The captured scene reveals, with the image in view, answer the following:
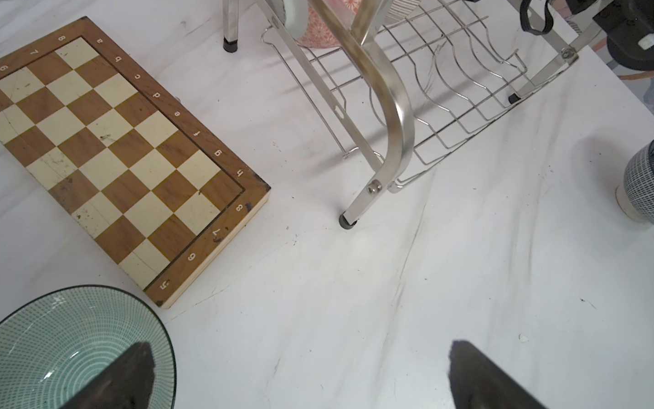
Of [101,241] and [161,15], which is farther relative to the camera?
[161,15]

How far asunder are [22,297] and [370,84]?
11.26 inches

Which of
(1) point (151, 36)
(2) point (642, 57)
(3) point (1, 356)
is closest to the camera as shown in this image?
(3) point (1, 356)

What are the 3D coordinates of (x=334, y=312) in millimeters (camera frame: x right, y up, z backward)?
(5, -88, -278)

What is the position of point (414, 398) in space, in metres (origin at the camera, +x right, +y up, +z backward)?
(0.072, -0.151, -0.275)

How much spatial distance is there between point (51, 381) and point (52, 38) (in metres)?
0.262

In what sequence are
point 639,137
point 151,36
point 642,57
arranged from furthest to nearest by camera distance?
1. point 639,137
2. point 151,36
3. point 642,57

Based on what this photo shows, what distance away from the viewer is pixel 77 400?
0.223 feet

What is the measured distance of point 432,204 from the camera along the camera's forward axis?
345mm

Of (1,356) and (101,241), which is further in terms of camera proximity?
(101,241)

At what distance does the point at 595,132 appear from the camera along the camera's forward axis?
46.4cm

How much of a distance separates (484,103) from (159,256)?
421 mm

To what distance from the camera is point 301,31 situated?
256 mm

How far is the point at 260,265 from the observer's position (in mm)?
272

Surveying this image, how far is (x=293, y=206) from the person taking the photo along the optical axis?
299mm

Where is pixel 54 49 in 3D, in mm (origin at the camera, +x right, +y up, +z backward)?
(-243, 129, -248)

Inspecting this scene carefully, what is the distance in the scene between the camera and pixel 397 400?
27.0 centimetres

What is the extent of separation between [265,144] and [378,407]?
0.793ft

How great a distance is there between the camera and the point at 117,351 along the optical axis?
0.689ft

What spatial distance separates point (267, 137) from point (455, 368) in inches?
10.34

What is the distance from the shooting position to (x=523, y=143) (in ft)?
1.367

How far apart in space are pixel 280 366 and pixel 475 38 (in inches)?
19.01

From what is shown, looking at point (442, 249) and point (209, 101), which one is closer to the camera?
point (209, 101)
